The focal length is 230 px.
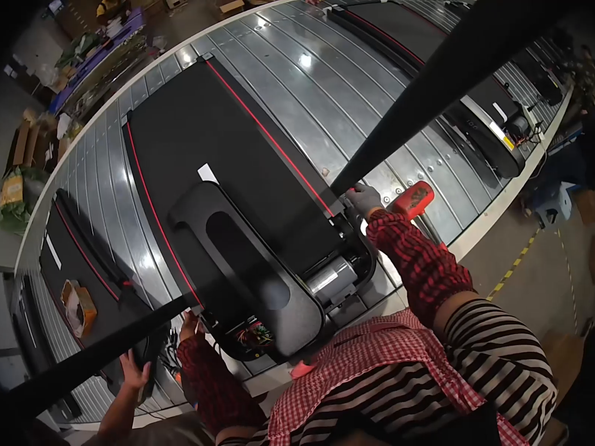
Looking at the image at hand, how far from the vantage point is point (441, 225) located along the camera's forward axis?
601 mm

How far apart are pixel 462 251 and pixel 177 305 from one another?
2.840ft

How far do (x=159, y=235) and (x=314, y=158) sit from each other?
0.516 meters

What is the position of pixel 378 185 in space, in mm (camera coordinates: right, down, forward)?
(238, -114, 644)

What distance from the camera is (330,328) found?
578 millimetres

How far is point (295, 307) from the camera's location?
0.477m

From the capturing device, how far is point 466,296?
0.787 ft

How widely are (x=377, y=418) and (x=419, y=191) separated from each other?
0.554m

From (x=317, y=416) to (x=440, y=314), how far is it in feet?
0.698

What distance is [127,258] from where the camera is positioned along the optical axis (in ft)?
2.185

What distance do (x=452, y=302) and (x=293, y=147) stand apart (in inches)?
20.92

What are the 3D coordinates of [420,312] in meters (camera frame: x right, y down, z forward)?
(0.193, 0.143, 0.306)

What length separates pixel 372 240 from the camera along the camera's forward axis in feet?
1.481

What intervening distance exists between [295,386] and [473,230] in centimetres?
69.7

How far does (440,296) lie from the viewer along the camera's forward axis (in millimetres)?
274

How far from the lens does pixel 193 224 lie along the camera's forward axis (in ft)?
1.752

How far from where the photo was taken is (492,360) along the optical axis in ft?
0.390

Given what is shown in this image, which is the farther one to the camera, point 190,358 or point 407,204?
point 407,204

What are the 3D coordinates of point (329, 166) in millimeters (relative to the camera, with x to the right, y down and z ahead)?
(93, -168, 660)
